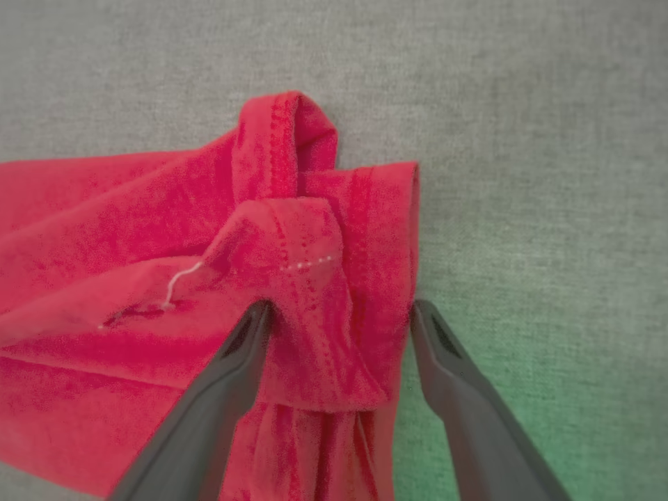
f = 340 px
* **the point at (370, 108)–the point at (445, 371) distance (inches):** 3
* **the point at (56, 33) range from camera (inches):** 7
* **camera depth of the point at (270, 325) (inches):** 4
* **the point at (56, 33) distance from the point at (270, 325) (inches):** 8
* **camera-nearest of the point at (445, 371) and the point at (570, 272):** point at (445, 371)
